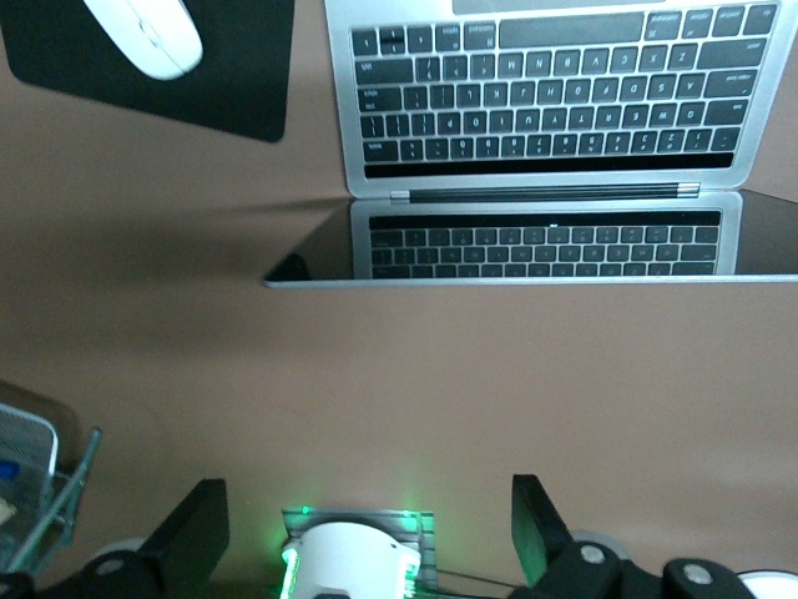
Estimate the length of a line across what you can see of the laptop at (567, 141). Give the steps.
Real size ≈ 30.0 cm
Opposite edges: (342, 141), (758, 141)
Size in the image = 758 − 342 = 416 px
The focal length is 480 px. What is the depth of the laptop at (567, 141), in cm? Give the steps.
Distance from the camera = focal length × real size ÷ size in the image = 480 × 30.0 ÷ 416 = 34.6 cm
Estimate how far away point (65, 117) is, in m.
0.38
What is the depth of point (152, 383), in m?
0.52
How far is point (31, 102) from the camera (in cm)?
37.1
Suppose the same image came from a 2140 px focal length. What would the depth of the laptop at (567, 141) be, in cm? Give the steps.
Distance from the camera = focal length × real size ÷ size in the image = 2140 × 30.0 ÷ 416 = 154.3 cm
